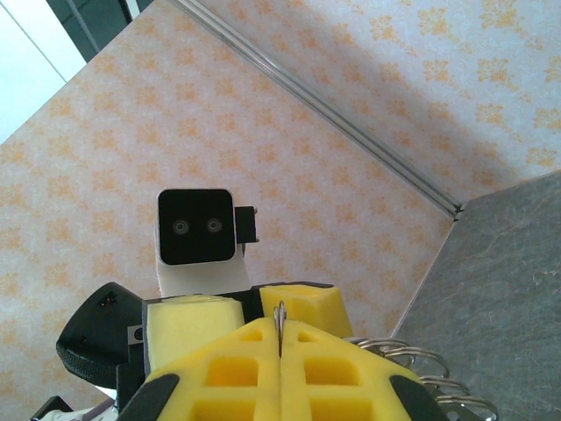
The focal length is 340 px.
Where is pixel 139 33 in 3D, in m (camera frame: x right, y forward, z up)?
(-0.358, 0.843, 0.431)

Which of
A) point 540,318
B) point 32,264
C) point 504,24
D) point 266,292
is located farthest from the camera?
point 32,264

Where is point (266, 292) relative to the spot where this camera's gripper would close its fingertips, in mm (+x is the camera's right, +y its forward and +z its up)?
(-8, 68, -5)

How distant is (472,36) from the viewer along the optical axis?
0.521 meters

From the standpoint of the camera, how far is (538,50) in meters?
0.480

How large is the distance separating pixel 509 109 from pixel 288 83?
0.494m

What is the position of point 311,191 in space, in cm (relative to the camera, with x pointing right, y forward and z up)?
(6.8, 84.9, 3.9)

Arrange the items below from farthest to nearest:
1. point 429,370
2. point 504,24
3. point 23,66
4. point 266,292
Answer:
point 23,66 > point 429,370 > point 504,24 > point 266,292

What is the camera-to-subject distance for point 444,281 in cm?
69.1

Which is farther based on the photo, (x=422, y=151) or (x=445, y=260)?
(x=422, y=151)

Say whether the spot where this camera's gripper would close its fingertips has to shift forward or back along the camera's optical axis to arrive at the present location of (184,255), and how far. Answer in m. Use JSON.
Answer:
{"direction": "forward", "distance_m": 0.088}

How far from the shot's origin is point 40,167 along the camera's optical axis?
2.451ft

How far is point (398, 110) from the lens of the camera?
0.751 meters

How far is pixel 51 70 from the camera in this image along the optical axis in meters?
2.196

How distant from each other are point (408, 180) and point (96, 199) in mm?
752

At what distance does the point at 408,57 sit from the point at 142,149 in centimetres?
59.8

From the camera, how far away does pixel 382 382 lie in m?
0.061

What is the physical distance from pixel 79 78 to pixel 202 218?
812 millimetres

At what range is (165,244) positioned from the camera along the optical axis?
0.179 meters

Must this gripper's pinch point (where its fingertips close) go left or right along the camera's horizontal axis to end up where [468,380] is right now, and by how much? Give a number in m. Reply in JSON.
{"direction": "right", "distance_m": 0.263}

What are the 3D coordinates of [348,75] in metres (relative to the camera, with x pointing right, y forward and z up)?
(0.142, 0.754, 0.291)

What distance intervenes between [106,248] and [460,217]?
2.652 feet

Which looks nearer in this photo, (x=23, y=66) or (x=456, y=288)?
(x=456, y=288)

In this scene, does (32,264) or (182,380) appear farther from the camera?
(32,264)

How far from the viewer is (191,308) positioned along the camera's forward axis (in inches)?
4.42

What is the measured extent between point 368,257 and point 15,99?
2.400 m

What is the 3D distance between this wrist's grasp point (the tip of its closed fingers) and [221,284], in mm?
103
